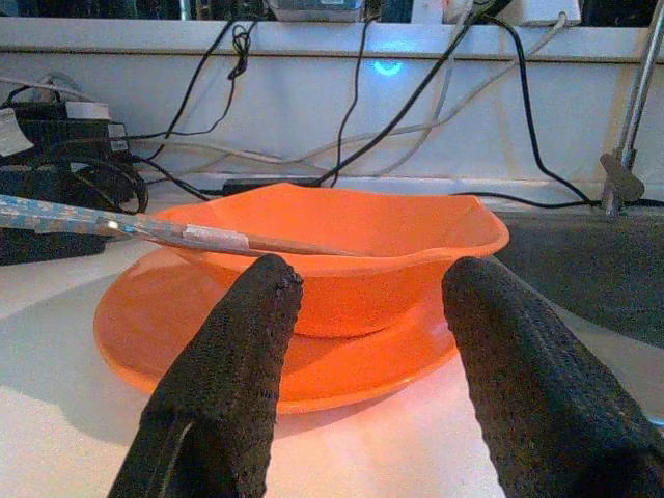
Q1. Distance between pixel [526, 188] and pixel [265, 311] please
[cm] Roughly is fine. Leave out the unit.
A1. 59

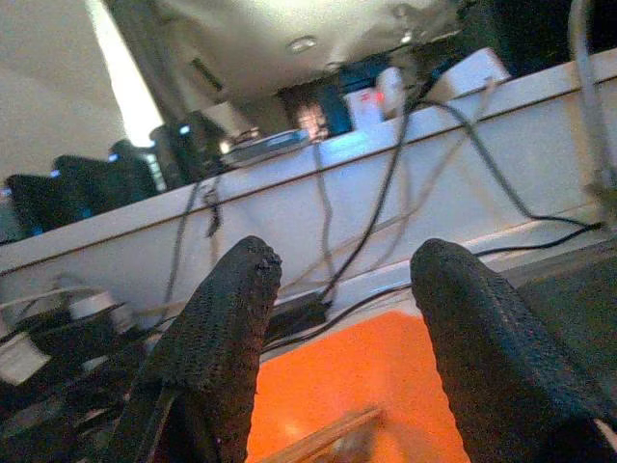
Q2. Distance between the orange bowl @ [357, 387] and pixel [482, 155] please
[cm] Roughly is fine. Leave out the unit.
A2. 40

